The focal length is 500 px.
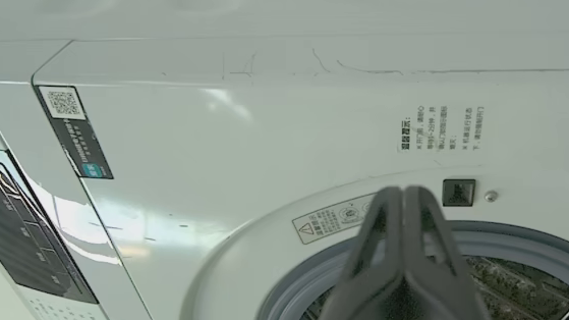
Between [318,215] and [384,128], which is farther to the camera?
[318,215]

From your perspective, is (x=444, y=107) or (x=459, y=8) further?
(x=459, y=8)

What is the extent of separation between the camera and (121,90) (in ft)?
0.984

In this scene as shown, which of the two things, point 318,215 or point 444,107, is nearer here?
point 444,107

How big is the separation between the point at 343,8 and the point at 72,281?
0.292 metres

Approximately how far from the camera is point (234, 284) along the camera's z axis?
416 mm

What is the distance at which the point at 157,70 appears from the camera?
29.8 cm

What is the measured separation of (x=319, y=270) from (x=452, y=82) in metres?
0.195

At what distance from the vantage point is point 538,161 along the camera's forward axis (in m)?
0.274

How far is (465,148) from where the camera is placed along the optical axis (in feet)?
0.915

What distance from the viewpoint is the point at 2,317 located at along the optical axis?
1515mm

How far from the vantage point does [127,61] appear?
309 mm

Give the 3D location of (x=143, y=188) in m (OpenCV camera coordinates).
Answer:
(-0.087, 0.018, 0.343)

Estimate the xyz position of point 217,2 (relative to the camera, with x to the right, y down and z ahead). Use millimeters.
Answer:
(-45, -110, 371)

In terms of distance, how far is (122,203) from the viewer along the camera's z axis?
0.356 m

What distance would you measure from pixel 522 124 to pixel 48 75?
0.875ft

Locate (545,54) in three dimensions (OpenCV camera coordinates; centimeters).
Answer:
(14.2, -5.9, 25.4)

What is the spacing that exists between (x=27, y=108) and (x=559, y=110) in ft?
0.994

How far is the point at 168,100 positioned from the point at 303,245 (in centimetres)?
14.7

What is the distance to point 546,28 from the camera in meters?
0.283

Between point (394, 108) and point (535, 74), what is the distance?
7.9 centimetres
